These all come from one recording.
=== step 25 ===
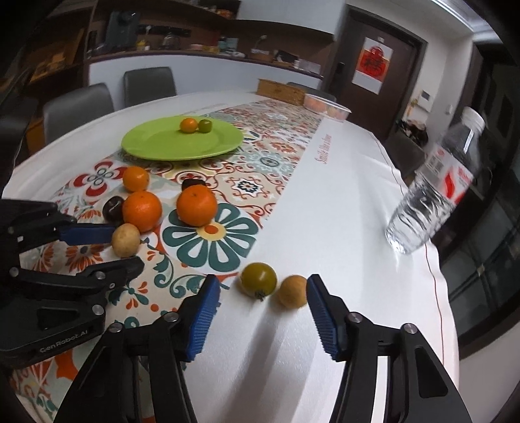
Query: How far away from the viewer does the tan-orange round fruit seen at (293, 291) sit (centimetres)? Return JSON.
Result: {"answer_cm": 13.9}
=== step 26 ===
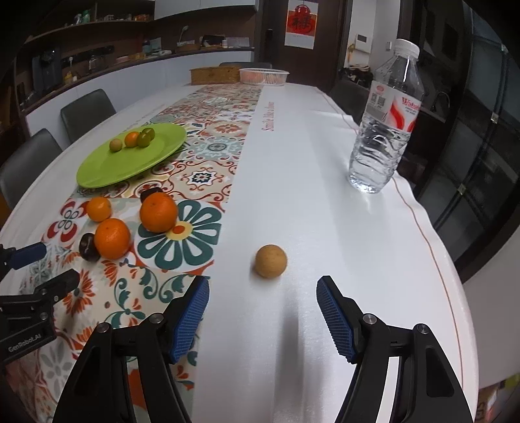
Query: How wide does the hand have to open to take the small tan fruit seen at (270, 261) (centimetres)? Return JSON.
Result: {"answer_cm": 2.6}
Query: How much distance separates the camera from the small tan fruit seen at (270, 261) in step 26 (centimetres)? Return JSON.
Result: {"answer_cm": 15.0}
